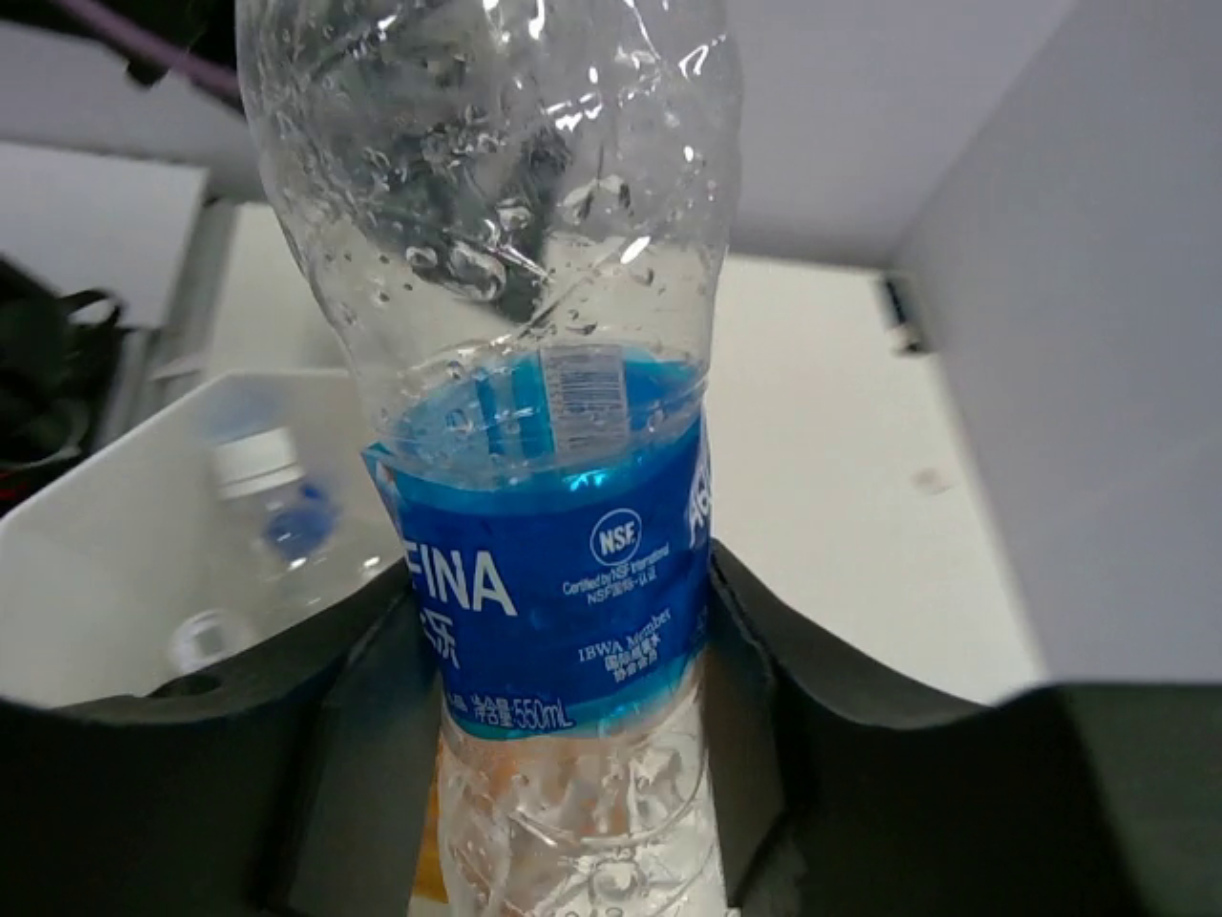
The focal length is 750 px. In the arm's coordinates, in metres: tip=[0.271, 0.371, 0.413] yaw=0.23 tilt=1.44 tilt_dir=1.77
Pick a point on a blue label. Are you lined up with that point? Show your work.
Blue label: pixel (562, 616)
Going straight down, the gripper lands at: (579, 553)
Offset right in the image: about -0.008 m
Offset up in the image: about -0.025 m
Image right, in the arm's axes = (cos(yaw), sin(yaw)) = (cos(0.23), sin(0.23)) = (0.974, 0.228)
Image up, in the arm's axes = (-sin(yaw), cos(yaw)) = (-0.228, 0.974)
Move = offset right * image right + offset up * image up = -0.008 * (0.974, 0.228) + (-0.025) * (-0.228, 0.974) = (-0.002, -0.026) m
Goal = tip + move = (0.271, 0.371) + (-0.002, -0.026) = (0.269, 0.345) m
Distance to move = sqrt((-0.002)^2 + (-0.026)^2) = 0.026 m
Lined up (within 0.02 m)? 0.026 >= 0.02, so no
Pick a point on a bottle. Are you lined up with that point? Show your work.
Bottle: pixel (554, 428)
Going straight down, the gripper lands at: (579, 553)
Offset right in the image: about -0.013 m
Offset up in the image: about -0.005 m (measured parallel to the ground, though from here the point appears above the landing spot)
Image right, in the arm's axes = (cos(yaw), sin(yaw)) = (cos(0.23), sin(0.23)) = (0.974, 0.228)
Image up, in the arm's axes = (-sin(yaw), cos(yaw)) = (-0.228, 0.974)
Move = offset right * image right + offset up * image up = -0.013 * (0.974, 0.228) + (-0.005) * (-0.228, 0.974) = (-0.012, -0.008) m
Goal = tip + move = (0.271, 0.371) + (-0.012, -0.008) = (0.259, 0.363) m
Distance to move = sqrt((-0.012)^2 + (-0.008)^2) = 0.014 m
Lined up (within 0.02 m)? 0.014 < 0.02, so yes
